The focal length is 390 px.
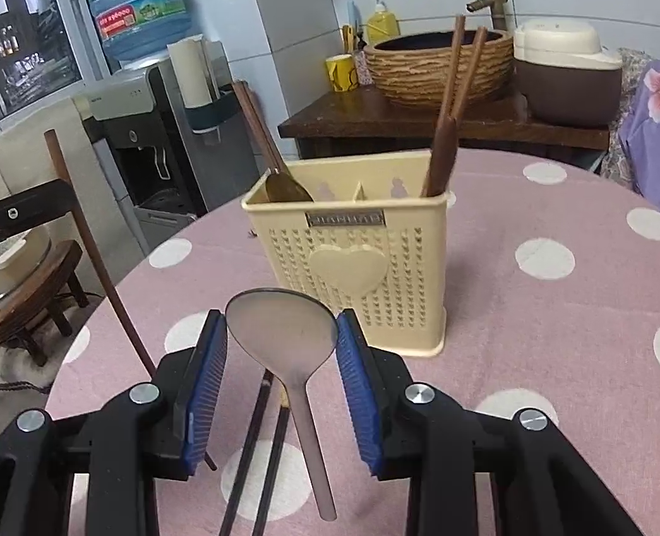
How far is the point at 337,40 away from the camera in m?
1.14

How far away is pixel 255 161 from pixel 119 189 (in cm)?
45.2

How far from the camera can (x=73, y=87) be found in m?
0.89

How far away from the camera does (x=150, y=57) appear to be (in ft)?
2.64

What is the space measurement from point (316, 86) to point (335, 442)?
3.414 ft

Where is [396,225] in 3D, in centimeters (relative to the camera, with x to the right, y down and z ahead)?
(4.2, -2.7, 24.3)

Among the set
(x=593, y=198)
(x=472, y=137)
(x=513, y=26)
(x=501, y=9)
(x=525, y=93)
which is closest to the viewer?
(x=593, y=198)

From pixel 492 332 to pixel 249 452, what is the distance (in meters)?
0.23

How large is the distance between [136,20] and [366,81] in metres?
0.69

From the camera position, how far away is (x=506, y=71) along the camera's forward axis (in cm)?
73.4

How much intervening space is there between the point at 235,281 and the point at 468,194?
13.07 inches

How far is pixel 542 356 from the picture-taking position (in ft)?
0.96

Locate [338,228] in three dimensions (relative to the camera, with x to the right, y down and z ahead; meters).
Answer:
(0.006, -0.026, 0.259)

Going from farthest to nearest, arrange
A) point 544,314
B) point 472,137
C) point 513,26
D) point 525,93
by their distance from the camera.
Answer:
point 513,26, point 472,137, point 525,93, point 544,314

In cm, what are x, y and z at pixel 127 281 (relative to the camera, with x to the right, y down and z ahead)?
(-28.7, 2.5, 50.3)

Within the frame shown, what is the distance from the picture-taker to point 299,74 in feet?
3.28

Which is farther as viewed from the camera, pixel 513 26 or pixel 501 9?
pixel 513 26

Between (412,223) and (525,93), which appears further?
(525,93)

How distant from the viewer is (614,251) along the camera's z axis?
357 mm

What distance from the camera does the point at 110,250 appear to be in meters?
1.10

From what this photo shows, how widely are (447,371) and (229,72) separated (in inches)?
39.31

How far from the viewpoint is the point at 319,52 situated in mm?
1064

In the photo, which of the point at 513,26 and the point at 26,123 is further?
the point at 513,26
